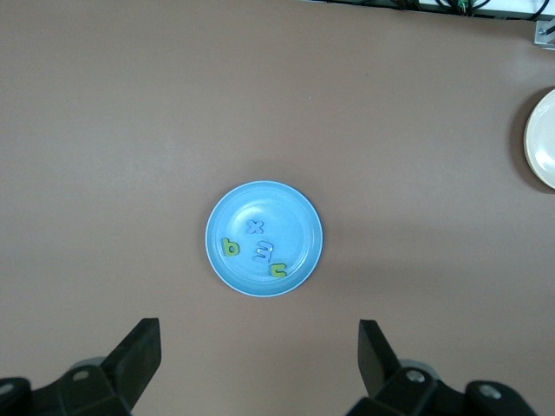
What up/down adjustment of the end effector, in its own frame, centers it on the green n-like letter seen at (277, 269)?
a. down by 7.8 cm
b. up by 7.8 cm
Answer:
a.
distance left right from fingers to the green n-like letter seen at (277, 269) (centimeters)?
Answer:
right by 0.5 cm
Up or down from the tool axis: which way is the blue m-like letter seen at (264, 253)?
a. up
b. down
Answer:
b.
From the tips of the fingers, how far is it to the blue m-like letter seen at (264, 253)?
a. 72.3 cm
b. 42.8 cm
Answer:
b.
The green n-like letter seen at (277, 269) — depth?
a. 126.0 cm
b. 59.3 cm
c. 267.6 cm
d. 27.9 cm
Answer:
b.
